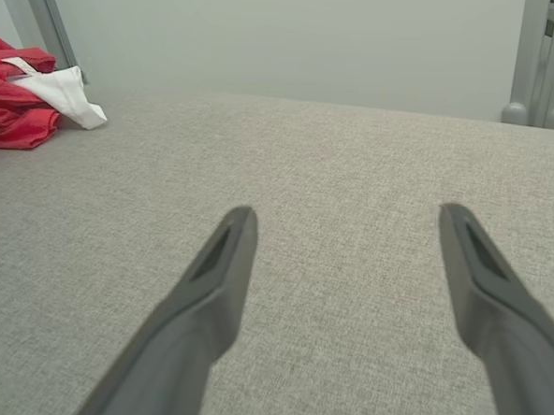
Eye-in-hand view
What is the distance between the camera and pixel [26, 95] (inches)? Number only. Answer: 17.4
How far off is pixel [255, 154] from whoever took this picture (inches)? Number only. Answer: 14.8
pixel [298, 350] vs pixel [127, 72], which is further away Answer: pixel [127, 72]
